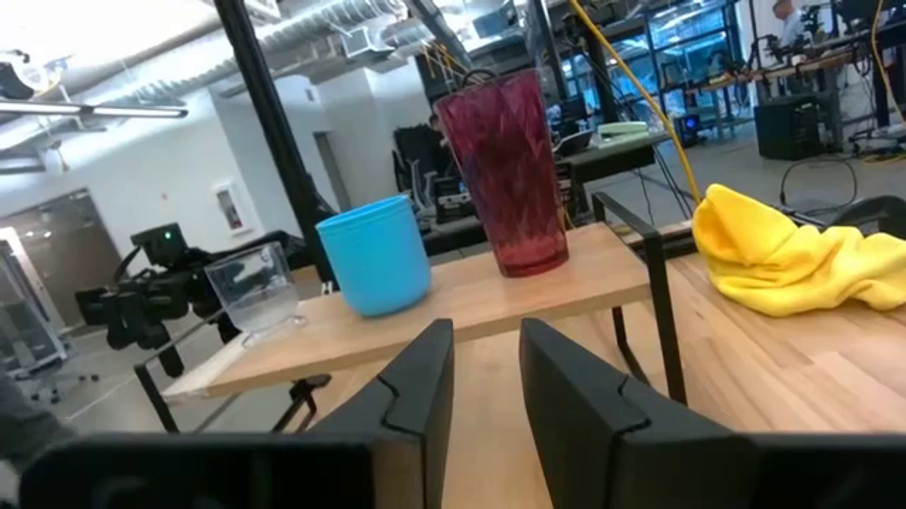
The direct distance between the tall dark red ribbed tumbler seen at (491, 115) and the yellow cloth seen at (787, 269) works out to 0.425 m.
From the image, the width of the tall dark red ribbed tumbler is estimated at 0.070 m.
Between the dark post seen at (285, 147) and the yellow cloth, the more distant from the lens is the dark post.
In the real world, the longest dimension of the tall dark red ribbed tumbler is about 0.158 m.
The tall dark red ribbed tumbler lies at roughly 0.353 m from the camera.
